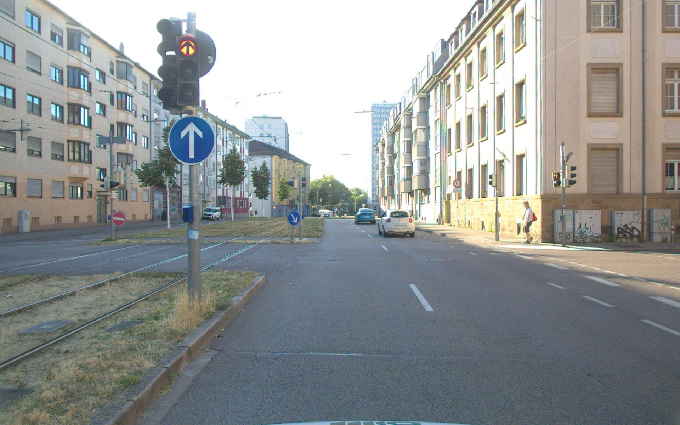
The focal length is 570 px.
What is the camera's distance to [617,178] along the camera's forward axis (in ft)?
83.4

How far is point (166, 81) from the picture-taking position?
7.14 metres

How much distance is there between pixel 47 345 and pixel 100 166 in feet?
159

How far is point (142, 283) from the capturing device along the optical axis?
1143 cm

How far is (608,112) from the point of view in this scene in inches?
991

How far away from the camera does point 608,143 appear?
25.2 meters

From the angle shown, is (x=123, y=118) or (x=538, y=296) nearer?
(x=538, y=296)

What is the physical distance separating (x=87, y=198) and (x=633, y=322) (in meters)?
47.5

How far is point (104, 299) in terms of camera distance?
9445mm

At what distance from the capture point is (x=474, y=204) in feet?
120

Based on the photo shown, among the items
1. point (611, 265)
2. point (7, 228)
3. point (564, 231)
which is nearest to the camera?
point (611, 265)

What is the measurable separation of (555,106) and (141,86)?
158 ft

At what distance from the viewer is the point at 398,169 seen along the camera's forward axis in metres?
74.5

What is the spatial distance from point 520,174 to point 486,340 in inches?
914

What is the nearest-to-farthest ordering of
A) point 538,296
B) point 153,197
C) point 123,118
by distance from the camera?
point 538,296, point 123,118, point 153,197

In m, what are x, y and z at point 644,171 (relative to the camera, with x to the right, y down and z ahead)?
(13.13, -1.56, 25.13)

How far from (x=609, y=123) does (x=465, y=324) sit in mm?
20812

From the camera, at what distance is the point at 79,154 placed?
149 ft

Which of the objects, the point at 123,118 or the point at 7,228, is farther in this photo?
the point at 123,118

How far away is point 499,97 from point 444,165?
1404cm

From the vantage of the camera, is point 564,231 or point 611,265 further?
point 564,231

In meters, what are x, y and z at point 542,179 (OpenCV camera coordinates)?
(8.72, -1.25, 25.31)

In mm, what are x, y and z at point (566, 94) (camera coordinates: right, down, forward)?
(9731, -4808, 25158)
